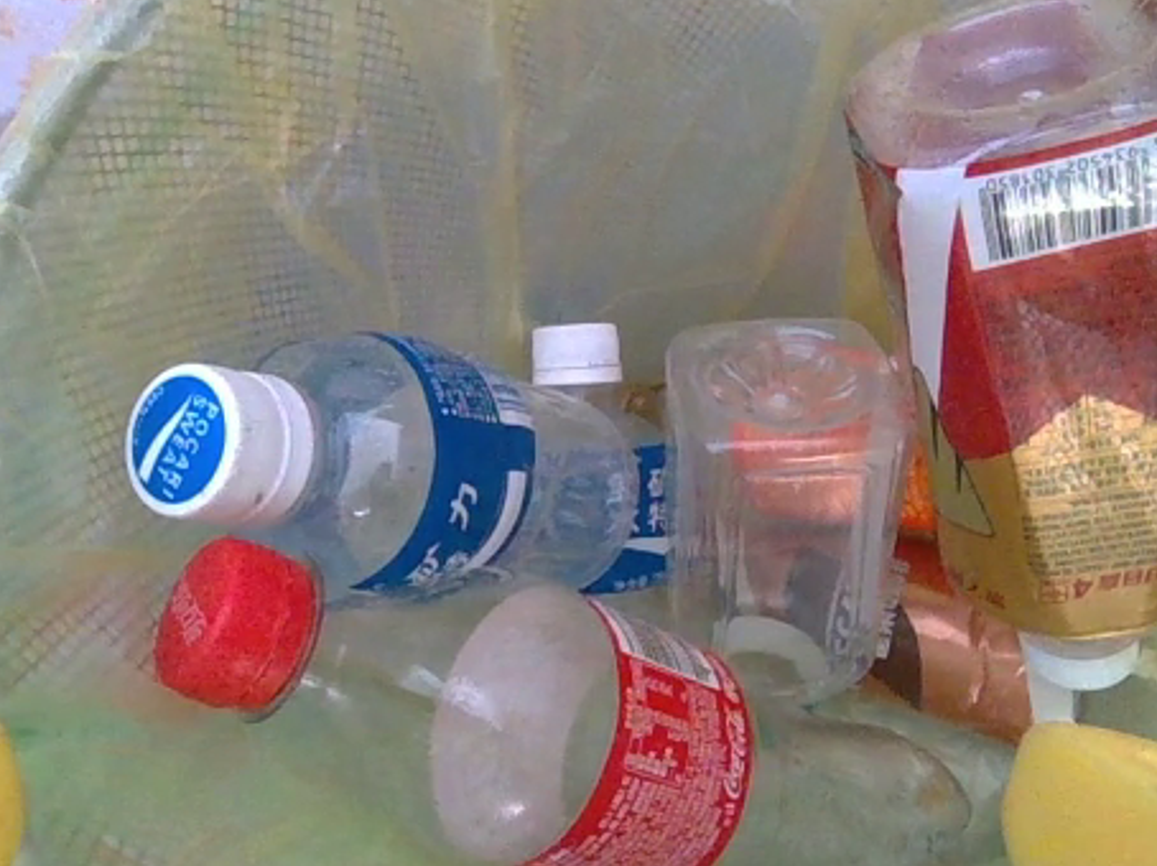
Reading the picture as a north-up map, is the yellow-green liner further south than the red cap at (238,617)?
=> no
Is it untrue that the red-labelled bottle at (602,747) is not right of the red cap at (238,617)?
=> yes
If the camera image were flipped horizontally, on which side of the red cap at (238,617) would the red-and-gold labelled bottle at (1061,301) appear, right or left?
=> left
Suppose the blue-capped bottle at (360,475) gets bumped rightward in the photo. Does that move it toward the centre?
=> yes
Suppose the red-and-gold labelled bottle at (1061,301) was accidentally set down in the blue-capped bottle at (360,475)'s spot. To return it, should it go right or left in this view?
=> right
